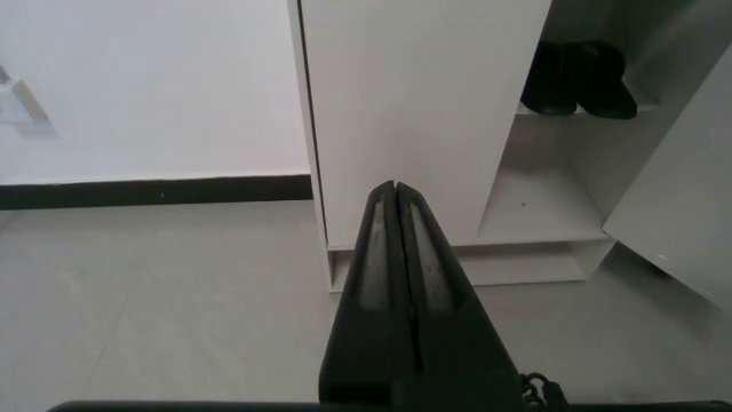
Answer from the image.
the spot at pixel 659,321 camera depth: 64.5 centimetres
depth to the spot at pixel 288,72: 63.7 centimetres
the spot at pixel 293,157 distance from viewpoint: 76.4 centimetres
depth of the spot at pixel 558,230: 60.9 centimetres
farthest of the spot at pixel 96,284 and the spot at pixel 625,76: The spot at pixel 96,284
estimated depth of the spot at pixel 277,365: 58.8 centimetres
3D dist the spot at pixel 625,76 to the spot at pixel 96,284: 96.0 centimetres
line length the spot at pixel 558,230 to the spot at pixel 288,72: 51.9 centimetres
